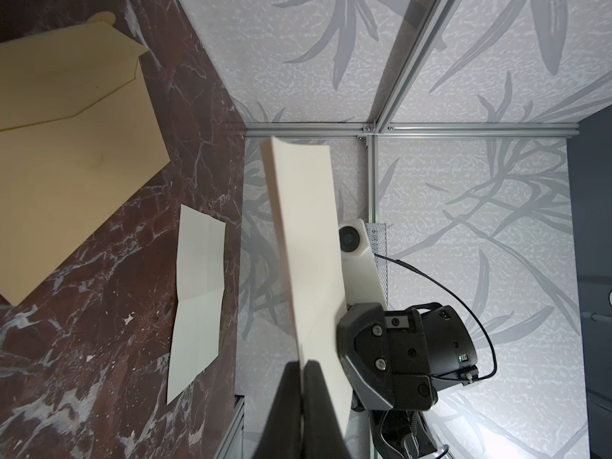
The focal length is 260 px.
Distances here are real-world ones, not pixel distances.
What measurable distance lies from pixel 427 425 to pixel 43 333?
1.184 ft

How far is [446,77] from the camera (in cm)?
57.3

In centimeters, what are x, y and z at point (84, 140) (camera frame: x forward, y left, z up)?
(21.4, 18.8, 7.0)

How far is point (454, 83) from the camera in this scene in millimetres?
592

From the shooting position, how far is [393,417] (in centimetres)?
26.2

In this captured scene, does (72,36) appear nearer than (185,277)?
Yes

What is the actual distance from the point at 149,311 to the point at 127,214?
0.375ft

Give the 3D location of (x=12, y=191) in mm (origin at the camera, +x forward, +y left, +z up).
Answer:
(163, 190, 23)

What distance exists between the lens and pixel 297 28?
18.06 inches

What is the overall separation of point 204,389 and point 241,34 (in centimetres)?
61.2

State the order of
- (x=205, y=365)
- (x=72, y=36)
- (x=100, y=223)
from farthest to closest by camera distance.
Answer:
1. (x=205, y=365)
2. (x=100, y=223)
3. (x=72, y=36)

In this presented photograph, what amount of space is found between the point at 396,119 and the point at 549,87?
33.5 cm

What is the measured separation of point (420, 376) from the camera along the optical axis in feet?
0.60

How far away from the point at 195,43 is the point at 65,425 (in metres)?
0.47

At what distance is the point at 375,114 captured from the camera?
0.72 metres

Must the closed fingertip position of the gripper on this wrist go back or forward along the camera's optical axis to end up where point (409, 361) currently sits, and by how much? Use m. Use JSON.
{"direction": "forward", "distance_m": 0.097}

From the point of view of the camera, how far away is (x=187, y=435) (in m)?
0.40

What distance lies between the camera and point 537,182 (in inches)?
29.99

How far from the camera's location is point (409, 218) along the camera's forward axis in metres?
0.77

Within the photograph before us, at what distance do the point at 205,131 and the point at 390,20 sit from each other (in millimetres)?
366

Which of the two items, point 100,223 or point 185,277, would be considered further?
point 185,277

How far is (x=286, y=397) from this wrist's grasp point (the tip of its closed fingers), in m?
0.02

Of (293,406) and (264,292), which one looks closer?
(293,406)

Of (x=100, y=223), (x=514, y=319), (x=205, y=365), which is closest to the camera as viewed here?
(x=100, y=223)

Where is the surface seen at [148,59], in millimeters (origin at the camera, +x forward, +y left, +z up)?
(295, 183, 185)

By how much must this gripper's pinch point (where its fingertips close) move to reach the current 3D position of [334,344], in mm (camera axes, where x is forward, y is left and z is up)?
(41, -16, -7)

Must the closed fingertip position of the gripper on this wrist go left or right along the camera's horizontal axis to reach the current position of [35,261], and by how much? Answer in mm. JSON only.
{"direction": "left", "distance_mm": 188}
